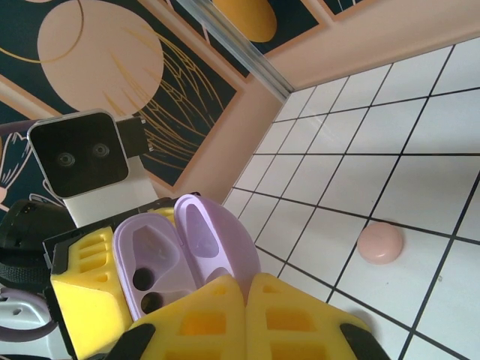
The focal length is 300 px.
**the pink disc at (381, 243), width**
approx. 2.0 inches

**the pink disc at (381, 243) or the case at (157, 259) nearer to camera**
the case

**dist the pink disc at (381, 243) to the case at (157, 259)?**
approx. 11.6 inches

